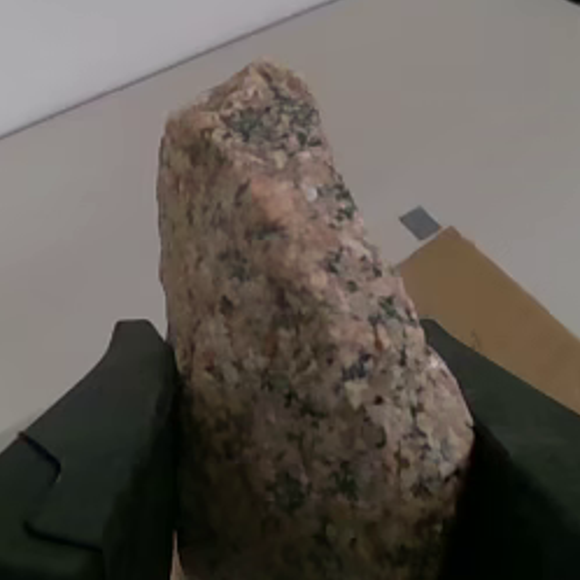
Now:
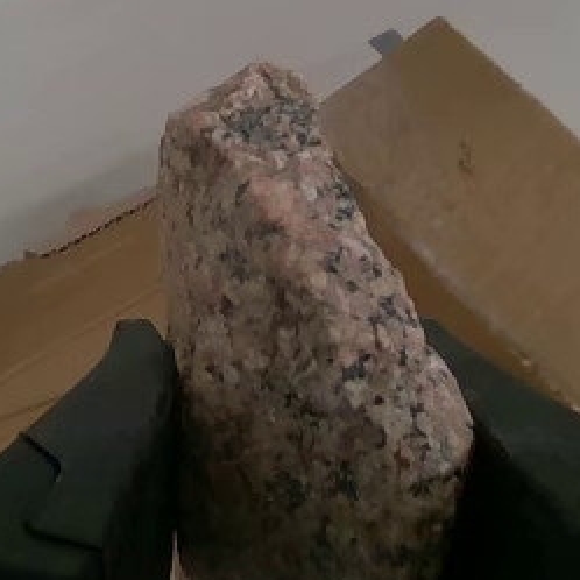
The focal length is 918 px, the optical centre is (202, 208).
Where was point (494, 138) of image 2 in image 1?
[500, 328]
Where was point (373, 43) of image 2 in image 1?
[404, 220]
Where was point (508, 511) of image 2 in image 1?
on the gripper
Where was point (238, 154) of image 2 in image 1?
moved
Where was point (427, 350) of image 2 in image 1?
on the gripper
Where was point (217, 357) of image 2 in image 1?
on the gripper
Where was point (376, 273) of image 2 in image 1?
on the gripper
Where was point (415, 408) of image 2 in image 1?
on the gripper
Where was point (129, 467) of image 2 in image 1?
on the gripper
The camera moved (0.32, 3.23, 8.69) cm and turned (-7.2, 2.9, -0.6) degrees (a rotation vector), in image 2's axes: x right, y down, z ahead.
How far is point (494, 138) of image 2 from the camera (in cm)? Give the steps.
Match in image 1: (500, 328)
Lens distortion: small
Corrected for the turn = (500, 328) rotated by (7.2, -2.9, 0.6) degrees = (446, 214)
Parallax in y = 214 - 138 = 76 px
Pixels from centre = 214 - 208 = 6 px
Depth = (focal length × move down - pixels from centre × move ahead) / parallax = (918 × 3.23 - 6 × 8.69) / 76 = (2965.14 - 52.14) / 76 = 2913 / 76 = 38.3 cm
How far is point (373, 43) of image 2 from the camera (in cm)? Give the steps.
Match in image 1: (404, 220)
Lens distortion: small
Corrected for the turn = (404, 220) rotated by (7.2, -2.9, 0.6) degrees = (357, 107)
Parallax in y = 107 - 43 = 64 px
Pixels from centre = 107 - 208 = -101 px
Depth = (focal length × move down - pixels from centre × move ahead) / parallax = (918 × 3.23 - (-101) × 8.69) / 64 = (2965.14 - (-877.69)) / 64 = 3842.83 / 64 = 60.0 cm
